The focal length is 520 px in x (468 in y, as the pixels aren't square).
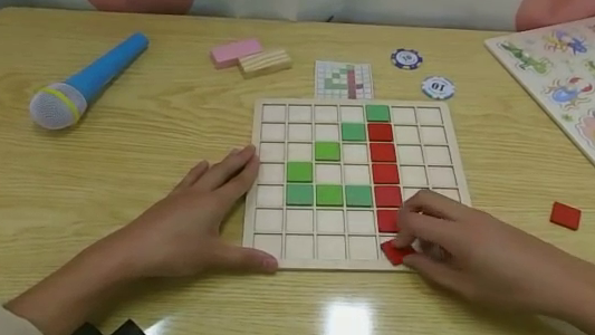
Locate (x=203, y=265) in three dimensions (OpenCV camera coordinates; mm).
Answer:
(-77, 90, 436)

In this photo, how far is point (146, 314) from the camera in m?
0.46

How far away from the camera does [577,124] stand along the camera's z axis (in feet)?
1.92

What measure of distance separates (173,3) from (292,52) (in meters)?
0.21

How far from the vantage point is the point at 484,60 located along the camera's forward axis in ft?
2.12

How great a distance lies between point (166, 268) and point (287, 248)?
0.385ft

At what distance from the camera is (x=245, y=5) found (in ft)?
2.21

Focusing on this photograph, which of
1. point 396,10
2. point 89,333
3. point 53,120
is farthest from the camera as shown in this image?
point 396,10

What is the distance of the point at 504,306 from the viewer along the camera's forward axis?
0.40 m

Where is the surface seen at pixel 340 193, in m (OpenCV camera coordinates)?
(0.043, 0.029, 0.523)

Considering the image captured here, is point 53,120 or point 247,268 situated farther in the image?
point 53,120

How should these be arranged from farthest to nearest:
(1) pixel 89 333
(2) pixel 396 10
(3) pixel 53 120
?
(2) pixel 396 10 → (3) pixel 53 120 → (1) pixel 89 333

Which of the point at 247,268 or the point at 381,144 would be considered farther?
the point at 381,144

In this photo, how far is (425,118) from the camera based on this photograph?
58.3cm

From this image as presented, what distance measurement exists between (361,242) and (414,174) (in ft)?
0.33

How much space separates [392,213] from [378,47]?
263mm

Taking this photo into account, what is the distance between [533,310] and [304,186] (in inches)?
9.18

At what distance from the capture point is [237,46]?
2.109 feet

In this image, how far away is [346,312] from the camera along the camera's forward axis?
45.4 cm

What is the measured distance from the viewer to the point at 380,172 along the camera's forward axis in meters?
0.54

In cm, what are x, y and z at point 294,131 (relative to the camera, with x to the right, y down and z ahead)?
(-0.4, -4.5, 57.2)

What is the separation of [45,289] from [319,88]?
0.37m

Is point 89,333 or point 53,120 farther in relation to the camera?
point 53,120
